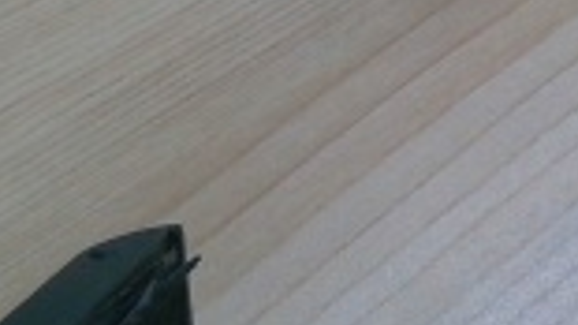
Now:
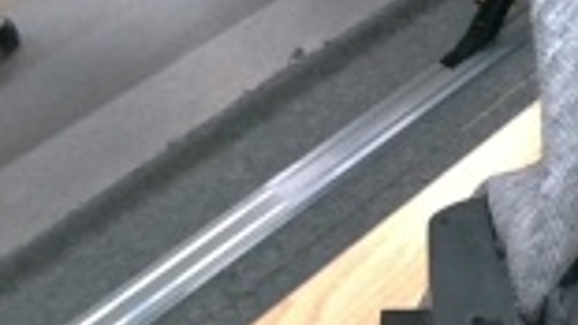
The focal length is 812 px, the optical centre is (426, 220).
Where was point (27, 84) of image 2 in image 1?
out of view
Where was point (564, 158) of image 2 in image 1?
moved
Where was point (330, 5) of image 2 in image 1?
out of view
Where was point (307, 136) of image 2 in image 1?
out of view
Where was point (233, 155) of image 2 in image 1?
out of view
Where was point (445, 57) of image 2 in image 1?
out of view
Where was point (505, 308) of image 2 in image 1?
on the gripper
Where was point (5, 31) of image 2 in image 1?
out of view
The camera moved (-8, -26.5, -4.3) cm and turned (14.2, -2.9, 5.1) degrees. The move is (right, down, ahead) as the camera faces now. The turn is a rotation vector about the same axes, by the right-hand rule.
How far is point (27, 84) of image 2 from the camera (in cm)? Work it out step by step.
In image 1: out of view, so can't triangulate
Depth by eye ≈ 156.3 cm
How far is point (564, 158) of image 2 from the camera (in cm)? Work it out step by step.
In image 1: it moved, so can't triangulate
Depth by eye ≈ 9.0 cm
